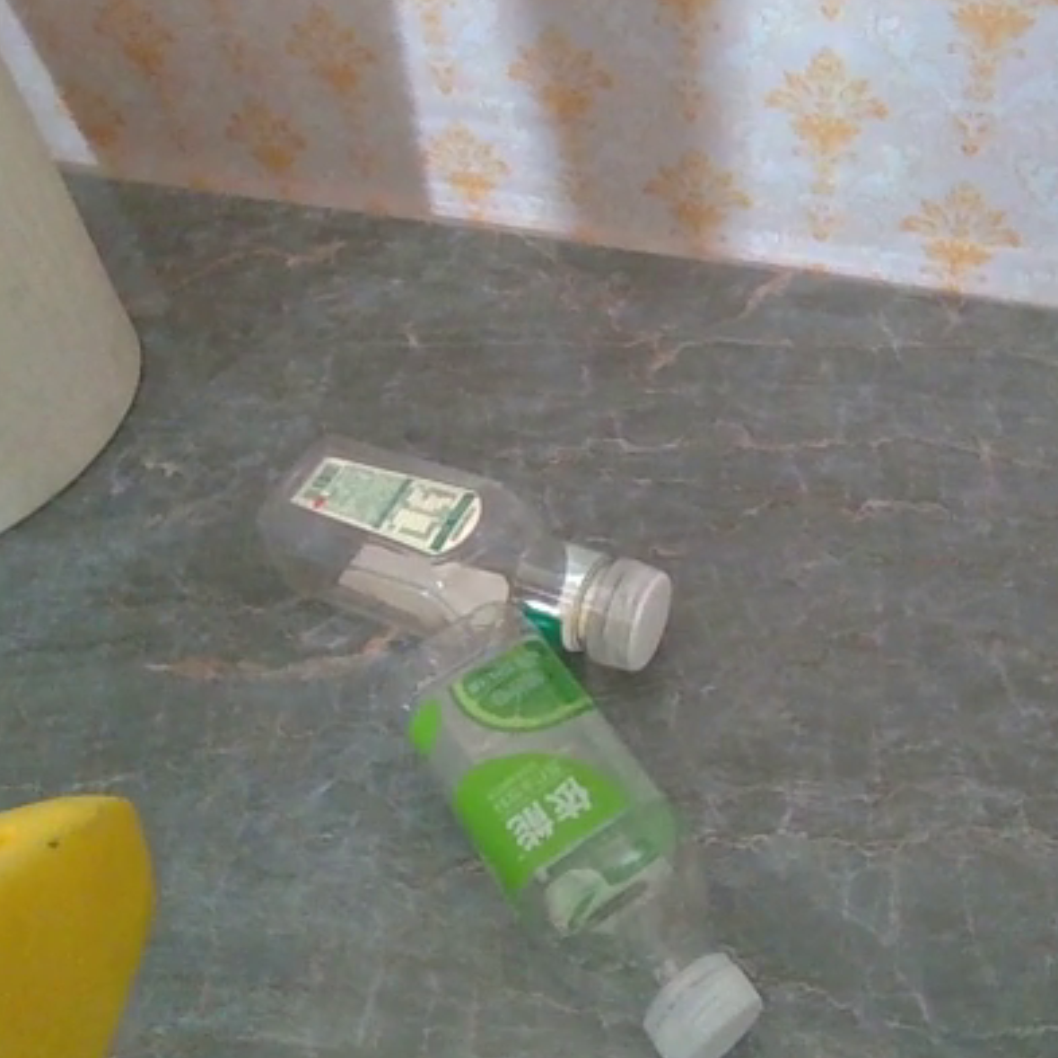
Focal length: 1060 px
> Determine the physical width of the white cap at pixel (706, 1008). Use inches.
That'd be about 1.2in.
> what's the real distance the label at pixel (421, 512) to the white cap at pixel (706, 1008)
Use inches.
I get 8.0in.
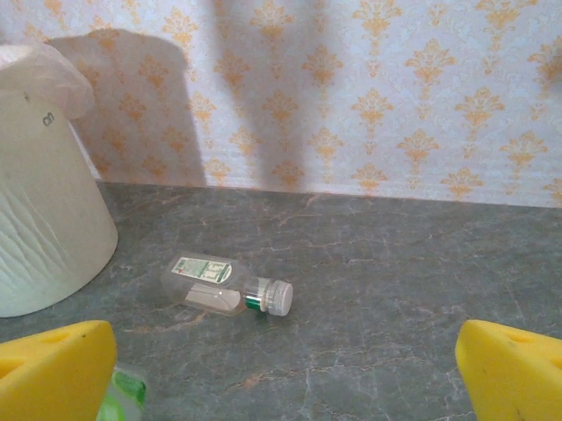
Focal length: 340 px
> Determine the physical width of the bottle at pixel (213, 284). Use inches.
That'd be about 2.7in.
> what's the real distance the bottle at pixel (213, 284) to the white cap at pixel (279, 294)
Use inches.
I get 3.1in.
